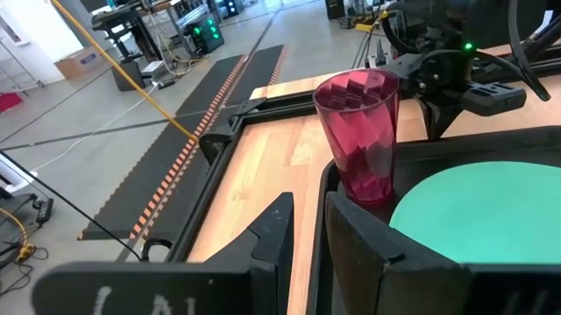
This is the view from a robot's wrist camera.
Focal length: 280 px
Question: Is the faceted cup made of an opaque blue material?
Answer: No, the cup is red and translucent.

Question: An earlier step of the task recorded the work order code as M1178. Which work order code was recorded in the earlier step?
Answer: The recorded work order code was M1178.

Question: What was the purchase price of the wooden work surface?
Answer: The photo cannot show that.

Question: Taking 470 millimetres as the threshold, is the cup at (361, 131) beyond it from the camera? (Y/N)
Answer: N

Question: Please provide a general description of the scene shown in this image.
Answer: A gripper with dark fingers is positioned near a translucent red, faceted cup and a flat mint-green item with a curved edge, both at a black tray on a light wooden work surface. Other robotic equipment and cables are visible near the top right. Beyond the table, a grey floor holds dark mats with orange and black striped edging, along with further equipment and cables.

